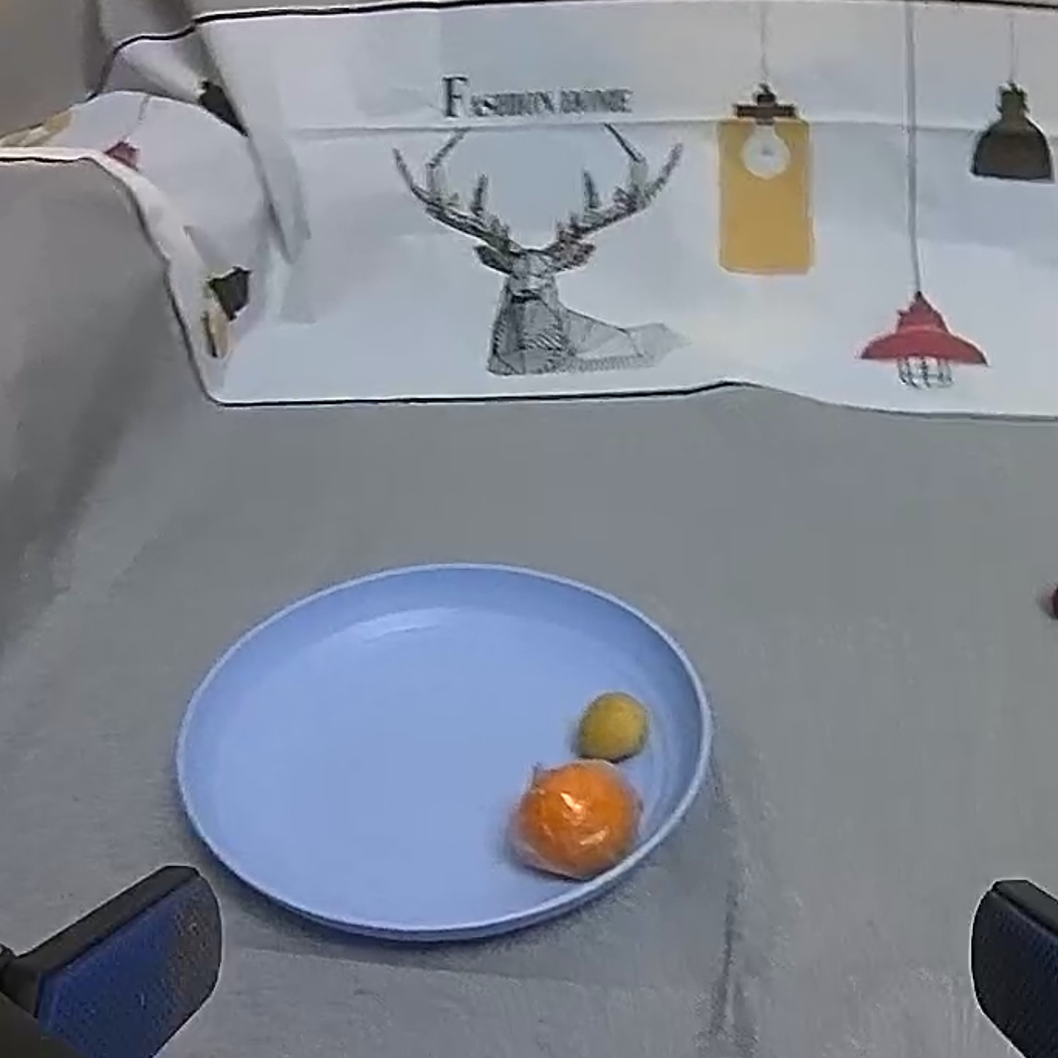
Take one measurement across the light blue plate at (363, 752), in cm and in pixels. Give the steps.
Physical size ≈ 19.9 cm
Opposite edges: (179, 784), (711, 722)
Apparent size = √((711 − 179)² + (784 − 722)²) = 536 px
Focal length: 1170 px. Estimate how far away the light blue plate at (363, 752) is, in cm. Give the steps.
Distance from the camera = focal length × physical size ÷ apparent size = 1170 × 19.9 ÷ 536 = 43.4 cm
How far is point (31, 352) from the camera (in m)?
0.51
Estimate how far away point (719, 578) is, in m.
0.54
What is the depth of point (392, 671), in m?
0.48
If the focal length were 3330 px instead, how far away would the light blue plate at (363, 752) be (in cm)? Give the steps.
Distance from the camera = focal length × physical size ÷ apparent size = 3330 × 19.9 ÷ 536 = 123.6 cm
